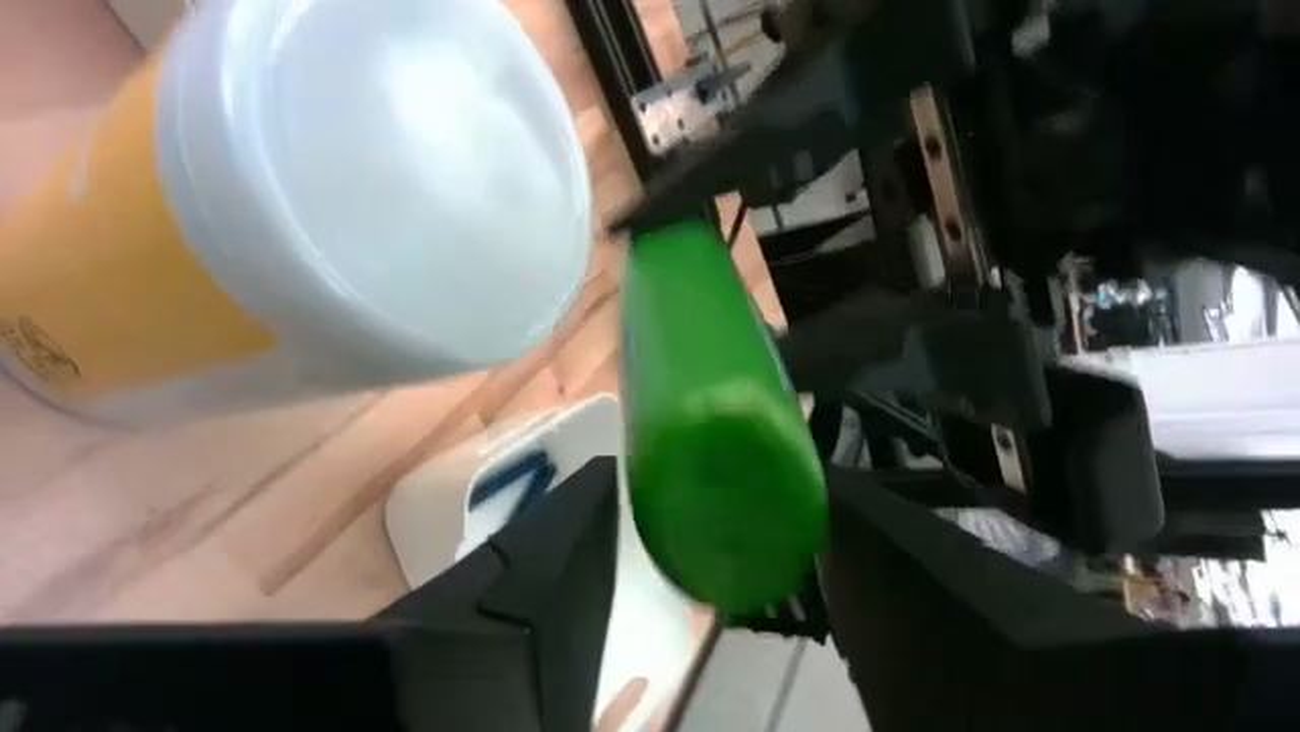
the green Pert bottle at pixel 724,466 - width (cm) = 2
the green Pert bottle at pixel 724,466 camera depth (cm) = 8
